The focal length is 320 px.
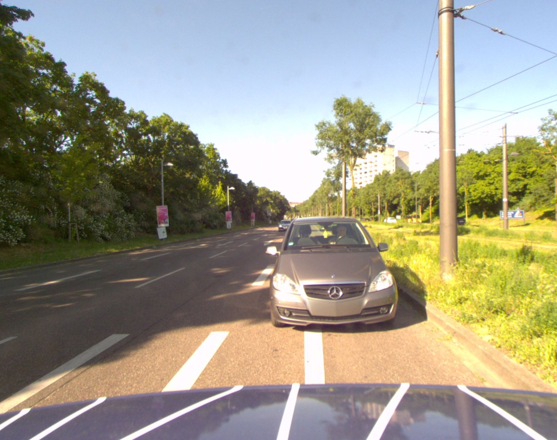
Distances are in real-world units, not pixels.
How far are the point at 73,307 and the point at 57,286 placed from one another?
10.1ft

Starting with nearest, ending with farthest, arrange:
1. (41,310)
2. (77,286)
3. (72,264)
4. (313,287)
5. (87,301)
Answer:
(313,287) → (41,310) → (87,301) → (77,286) → (72,264)

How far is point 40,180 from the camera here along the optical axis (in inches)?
826

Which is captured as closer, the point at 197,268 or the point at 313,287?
the point at 313,287

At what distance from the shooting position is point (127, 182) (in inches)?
1106

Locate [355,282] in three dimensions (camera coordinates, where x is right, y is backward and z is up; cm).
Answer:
(102, -416, -81)

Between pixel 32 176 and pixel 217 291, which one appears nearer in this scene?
pixel 217 291

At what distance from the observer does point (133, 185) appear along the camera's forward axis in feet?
110

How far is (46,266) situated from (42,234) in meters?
5.65

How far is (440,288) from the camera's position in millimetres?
5930

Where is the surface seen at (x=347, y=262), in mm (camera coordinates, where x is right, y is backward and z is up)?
(1011, -4642, -624)

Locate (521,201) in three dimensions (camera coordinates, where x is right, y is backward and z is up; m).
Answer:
(35.46, -45.09, 2.73)

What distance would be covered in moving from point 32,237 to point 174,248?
7.29 m

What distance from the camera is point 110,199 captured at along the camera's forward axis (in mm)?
24928

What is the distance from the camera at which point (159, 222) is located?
25.5 metres

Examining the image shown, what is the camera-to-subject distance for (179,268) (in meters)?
12.0

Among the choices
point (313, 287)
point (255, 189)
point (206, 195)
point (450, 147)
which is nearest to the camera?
point (313, 287)

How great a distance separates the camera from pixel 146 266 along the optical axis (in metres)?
12.9

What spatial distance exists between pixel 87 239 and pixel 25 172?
16.1ft

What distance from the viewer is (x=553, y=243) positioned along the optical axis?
15.0 metres

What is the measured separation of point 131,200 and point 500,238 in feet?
104

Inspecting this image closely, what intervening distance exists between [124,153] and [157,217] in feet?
22.6

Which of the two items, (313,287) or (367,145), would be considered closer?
(313,287)
